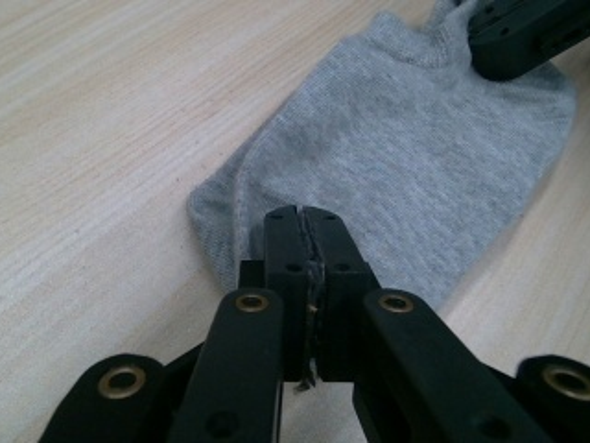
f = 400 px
Prompt: Quick one: how much further out is pixel (x=507, y=131) than pixel (x=17, y=333)?
Response: Behind pixel (x=17, y=333), at a greater camera distance, sits pixel (x=507, y=131), by 2.3 inches.

Prompt: Quick one: how much further out is pixel (x=340, y=39) than pixel (x=61, y=122)?
Response: Behind pixel (x=61, y=122), at a greater camera distance, sits pixel (x=340, y=39), by 1.7 inches.

Prompt: Quick one: how much further out is pixel (x=589, y=126) than pixel (x=67, y=242)?
Response: Behind pixel (x=67, y=242), at a greater camera distance, sits pixel (x=589, y=126), by 2.6 inches.

Prompt: How far back from the lens is pixel (x=54, y=386)?
Response: Pixel (x=54, y=386) has a depth from the camera of 3.8 inches.

Prompt: How far is it from pixel (x=17, y=333) over to pixel (x=54, y=386)?
Response: distance from pixel (x=17, y=333) to pixel (x=54, y=386) is roughly 0.7 inches

